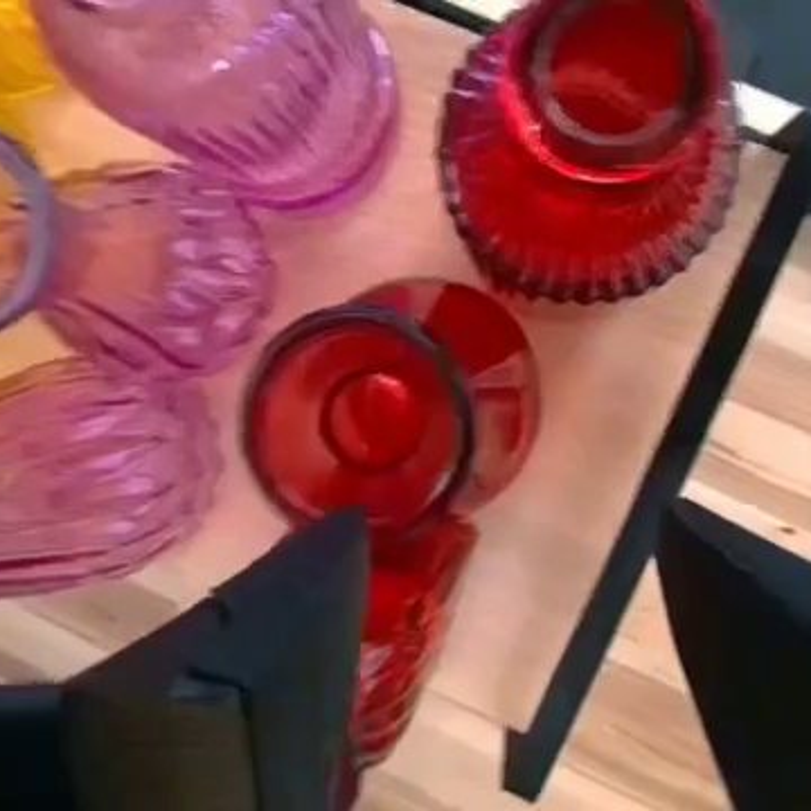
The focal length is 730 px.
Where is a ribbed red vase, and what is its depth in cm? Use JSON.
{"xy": [591, 116], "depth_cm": 10.4}
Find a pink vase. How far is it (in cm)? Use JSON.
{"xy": [39, 485], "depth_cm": 18.5}
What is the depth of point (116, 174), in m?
0.177
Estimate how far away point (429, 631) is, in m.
0.182
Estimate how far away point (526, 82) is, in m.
0.104
